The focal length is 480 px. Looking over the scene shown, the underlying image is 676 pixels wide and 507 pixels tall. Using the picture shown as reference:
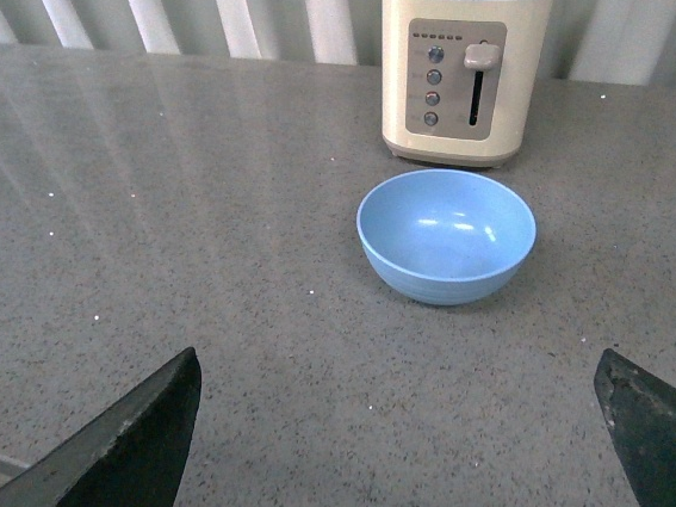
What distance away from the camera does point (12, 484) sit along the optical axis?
6.3 centimetres

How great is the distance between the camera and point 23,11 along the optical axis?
91.9 cm

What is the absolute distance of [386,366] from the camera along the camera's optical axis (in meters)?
0.328

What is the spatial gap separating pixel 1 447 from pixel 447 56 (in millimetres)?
450

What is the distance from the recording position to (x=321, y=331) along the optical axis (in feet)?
1.167

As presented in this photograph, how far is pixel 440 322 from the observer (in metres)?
0.355

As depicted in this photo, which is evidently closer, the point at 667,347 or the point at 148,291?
the point at 667,347

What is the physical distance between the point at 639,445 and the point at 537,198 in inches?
16.40

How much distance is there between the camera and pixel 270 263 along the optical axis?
41.9 centimetres

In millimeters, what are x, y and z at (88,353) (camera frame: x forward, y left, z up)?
(353, 185, -75)

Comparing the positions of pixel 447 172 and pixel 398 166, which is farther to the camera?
pixel 398 166

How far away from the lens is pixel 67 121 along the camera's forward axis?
67.9 centimetres

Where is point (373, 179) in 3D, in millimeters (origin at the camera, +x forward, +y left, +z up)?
(509, -38, 78)

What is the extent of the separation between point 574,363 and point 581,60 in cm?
51.0

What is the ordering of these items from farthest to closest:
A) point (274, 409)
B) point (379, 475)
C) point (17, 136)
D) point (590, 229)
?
point (17, 136) → point (590, 229) → point (274, 409) → point (379, 475)

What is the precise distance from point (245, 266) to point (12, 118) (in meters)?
0.523

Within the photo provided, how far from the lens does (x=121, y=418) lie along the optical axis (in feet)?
0.249

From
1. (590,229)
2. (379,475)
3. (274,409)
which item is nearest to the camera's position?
(379,475)

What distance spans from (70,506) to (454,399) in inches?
10.86

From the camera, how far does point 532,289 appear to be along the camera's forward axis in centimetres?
37.4

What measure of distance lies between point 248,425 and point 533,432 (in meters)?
0.177

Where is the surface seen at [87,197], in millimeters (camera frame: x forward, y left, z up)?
(521, 272, 61)

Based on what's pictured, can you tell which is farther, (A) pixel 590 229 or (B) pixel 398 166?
(B) pixel 398 166
